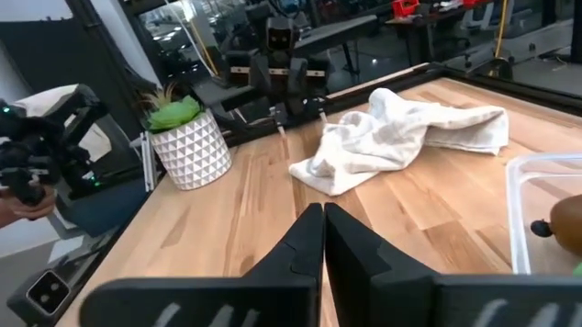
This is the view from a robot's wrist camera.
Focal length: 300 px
[request] As seen in the photo, which lies farther from the camera: point (28, 131) or point (17, 232)?
[reply] point (17, 232)
[request] Please compare point (525, 118) and the brown ball at (571, 220) and say which is nearer to the camera.
[reply] brown ball at (571, 220)
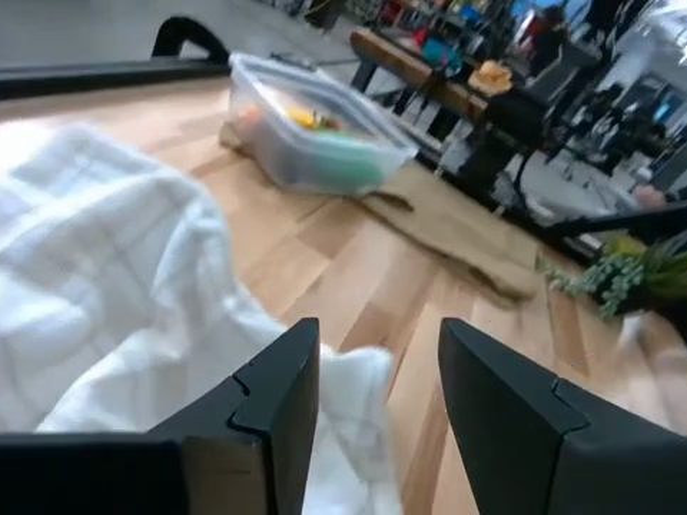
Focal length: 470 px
[request] As seen in the photo, which lies farther from the camera: point (67, 56) or point (318, 451)?
[reply] point (67, 56)
[request] Please compare point (123, 378) and point (550, 424) and say which is nearer to the camera.
[reply] point (550, 424)
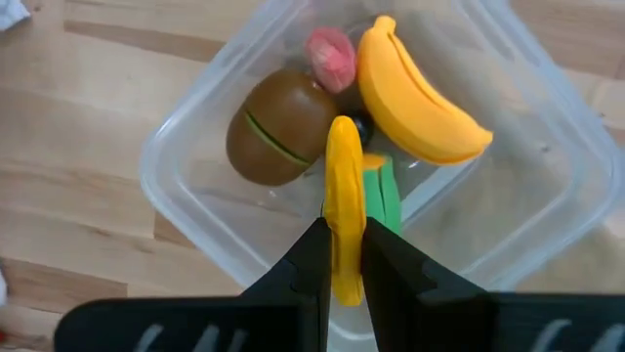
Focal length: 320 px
[request] As seen in the photo, which lies farther from the camera: point (163, 232) or point (324, 319)?
[reply] point (163, 232)
[request] Please compare point (471, 237) and point (406, 257) and say which is nearer to the camera.
[reply] point (406, 257)
